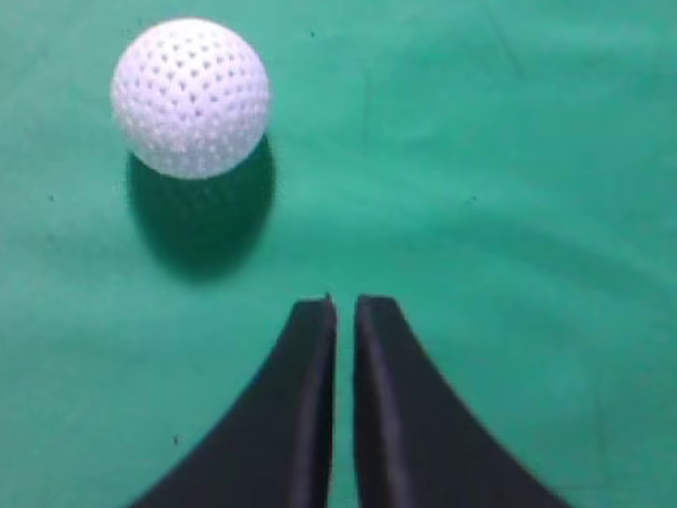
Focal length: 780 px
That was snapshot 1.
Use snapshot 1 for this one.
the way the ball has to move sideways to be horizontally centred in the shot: right.
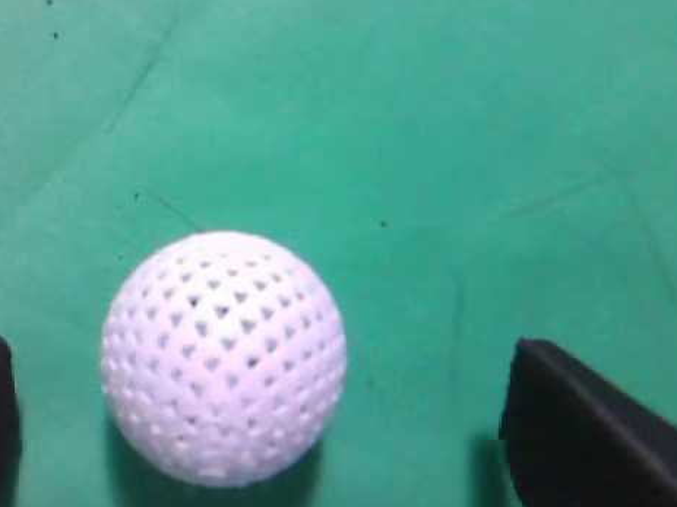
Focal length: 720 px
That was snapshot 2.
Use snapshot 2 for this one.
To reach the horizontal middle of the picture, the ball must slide right.
